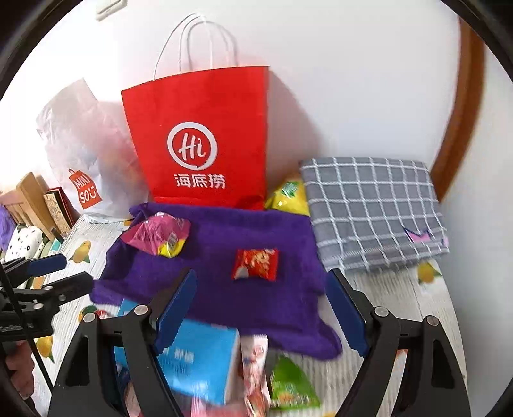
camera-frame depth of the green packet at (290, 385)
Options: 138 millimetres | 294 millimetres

138 millimetres

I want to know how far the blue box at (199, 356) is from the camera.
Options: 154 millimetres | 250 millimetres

154 millimetres

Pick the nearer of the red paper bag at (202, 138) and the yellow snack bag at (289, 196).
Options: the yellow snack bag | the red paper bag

the red paper bag

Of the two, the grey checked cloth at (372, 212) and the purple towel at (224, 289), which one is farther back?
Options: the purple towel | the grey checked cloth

the grey checked cloth

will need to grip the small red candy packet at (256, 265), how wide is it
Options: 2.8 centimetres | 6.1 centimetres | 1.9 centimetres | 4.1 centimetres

4.1 centimetres

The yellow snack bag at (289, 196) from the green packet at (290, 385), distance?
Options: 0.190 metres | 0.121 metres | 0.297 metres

0.297 metres

